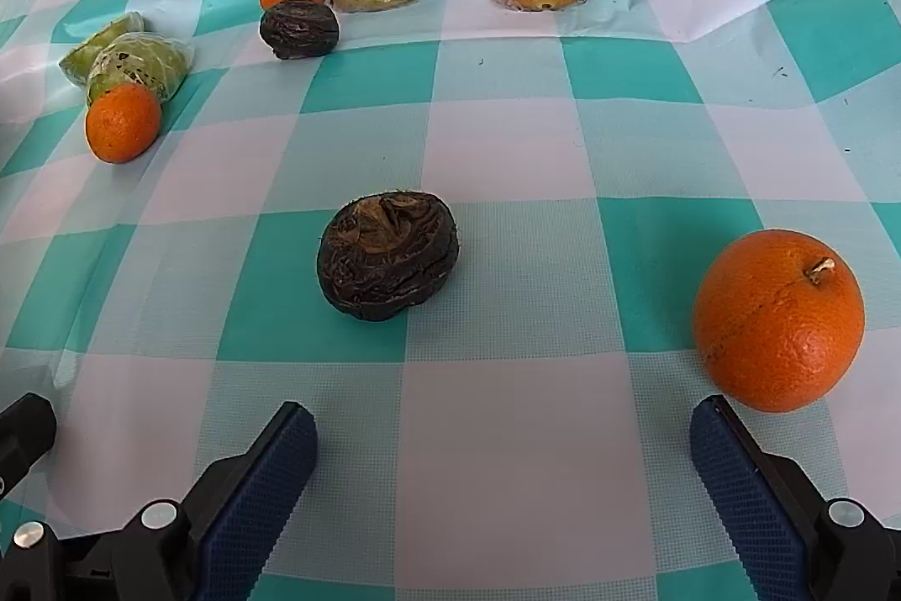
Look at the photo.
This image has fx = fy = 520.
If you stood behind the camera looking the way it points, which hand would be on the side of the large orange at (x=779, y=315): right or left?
right

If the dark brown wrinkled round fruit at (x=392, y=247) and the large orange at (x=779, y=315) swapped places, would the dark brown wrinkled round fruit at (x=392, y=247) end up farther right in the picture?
yes

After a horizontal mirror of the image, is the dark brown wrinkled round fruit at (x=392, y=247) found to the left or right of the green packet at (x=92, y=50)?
left

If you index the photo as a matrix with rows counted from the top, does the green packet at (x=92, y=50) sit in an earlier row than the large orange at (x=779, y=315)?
yes

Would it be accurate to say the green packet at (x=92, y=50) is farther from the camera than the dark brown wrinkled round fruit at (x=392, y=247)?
yes

